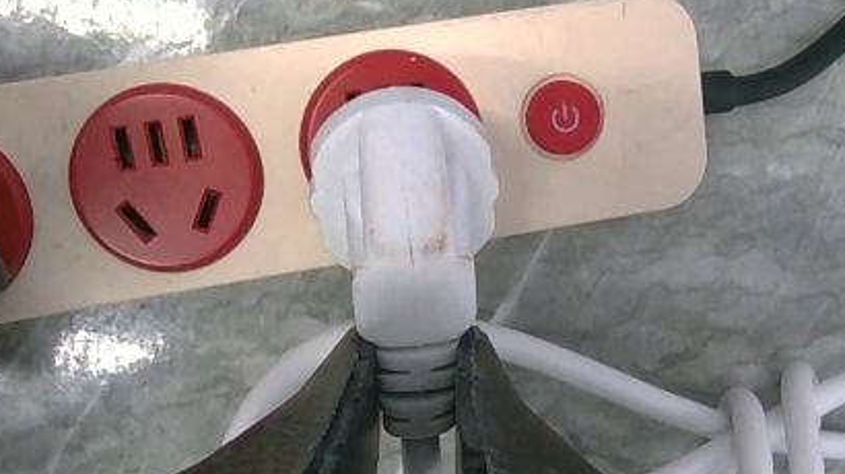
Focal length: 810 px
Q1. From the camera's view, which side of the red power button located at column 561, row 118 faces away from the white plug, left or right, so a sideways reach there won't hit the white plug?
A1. right

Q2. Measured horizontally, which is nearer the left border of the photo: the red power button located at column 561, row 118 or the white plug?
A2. the white plug

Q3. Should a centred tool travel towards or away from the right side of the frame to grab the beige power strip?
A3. towards

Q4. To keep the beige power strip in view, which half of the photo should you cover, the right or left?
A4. left

